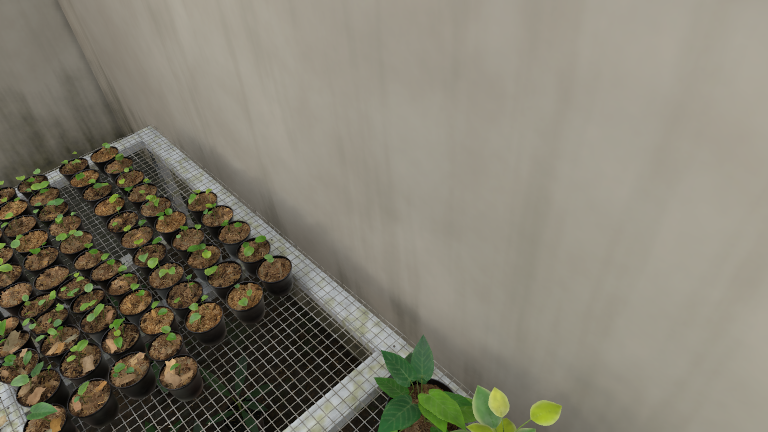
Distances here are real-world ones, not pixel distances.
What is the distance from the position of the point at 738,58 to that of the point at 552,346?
2.282ft

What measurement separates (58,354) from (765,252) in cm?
147.8

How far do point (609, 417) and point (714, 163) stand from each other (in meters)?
0.65

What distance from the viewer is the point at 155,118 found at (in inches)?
101.72

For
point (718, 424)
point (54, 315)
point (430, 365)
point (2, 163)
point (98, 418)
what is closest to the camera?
point (718, 424)

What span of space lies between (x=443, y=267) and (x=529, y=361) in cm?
28.9

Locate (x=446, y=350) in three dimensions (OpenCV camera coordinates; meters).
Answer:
(0.178, 0.383, 1.498)

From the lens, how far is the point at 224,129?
1.92 m

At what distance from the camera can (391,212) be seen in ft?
4.32

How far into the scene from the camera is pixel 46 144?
3.12m

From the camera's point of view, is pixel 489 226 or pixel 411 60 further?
pixel 489 226

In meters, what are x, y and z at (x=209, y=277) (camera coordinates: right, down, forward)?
(-0.488, 0.172, 1.471)

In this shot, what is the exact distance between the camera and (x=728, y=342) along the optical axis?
2.528ft

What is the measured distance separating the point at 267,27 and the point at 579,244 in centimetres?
89.8

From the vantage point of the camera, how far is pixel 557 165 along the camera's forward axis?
2.744 feet

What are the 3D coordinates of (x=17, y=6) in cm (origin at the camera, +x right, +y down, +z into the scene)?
(-188.9, -108.0, 271.2)

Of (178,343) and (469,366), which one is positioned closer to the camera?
(178,343)

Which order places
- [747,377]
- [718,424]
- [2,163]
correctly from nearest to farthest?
[747,377] → [718,424] → [2,163]

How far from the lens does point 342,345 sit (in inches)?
87.68

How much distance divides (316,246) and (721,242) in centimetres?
133.6

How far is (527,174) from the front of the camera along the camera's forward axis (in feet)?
2.94

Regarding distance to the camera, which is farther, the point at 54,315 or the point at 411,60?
the point at 54,315

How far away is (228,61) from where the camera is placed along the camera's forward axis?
1575 millimetres
